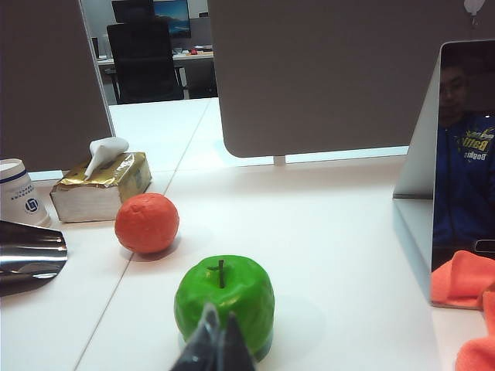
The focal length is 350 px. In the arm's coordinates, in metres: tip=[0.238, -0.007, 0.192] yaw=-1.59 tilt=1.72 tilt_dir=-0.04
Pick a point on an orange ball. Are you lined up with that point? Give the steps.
Orange ball: pixel (147, 220)
Going straight down, the gripper lands: below the picture
Offset right in the picture ≈ -0.120 m
Offset up in the picture ≈ 0.275 m
Picture right, in the arm's axes = (cos(yaw), sin(yaw)) = (cos(-1.59), sin(-1.59)) = (-0.019, -1.000)
Picture up, in the arm's axes = (-sin(yaw), cos(yaw)) = (1.000, -0.019)
Move = offset right · picture right + offset up · picture up = -0.120 · (-0.019, -1.000) + 0.275 · (1.000, -0.019) = (0.277, 0.115) m
Target = tip + move = (0.238, -0.007) + (0.277, 0.115) = (0.515, 0.108) m
Distance to move = √(0.277² + 0.115²) = 0.300 m
Lined up (within 0.02 m)? 0.300 ≥ 0.02, so no
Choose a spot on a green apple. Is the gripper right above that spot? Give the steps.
Green apple: pixel (233, 282)
Going straight down, the gripper lands: below the picture
Offset right in the picture ≈ -0.017 m
Offset up in the picture ≈ 0.146 m
Picture right, in the arm's axes = (cos(yaw), sin(yaw)) = (cos(-1.59), sin(-1.59)) = (-0.019, -1.000)
Picture up, in the arm's axes = (-sin(yaw), cos(yaw)) = (1.000, -0.019)
Move = offset right · picture right + offset up · picture up = -0.017 · (-0.019, -1.000) + 0.146 · (1.000, -0.019) = (0.146, 0.014) m
Target = tip + move = (0.238, -0.007) + (0.146, 0.014) = (0.384, 0.007) m
Distance to move = √(0.146² + 0.014²) = 0.147 m
Lined up (within 0.02 m)? 0.147 ≥ 0.02, so no
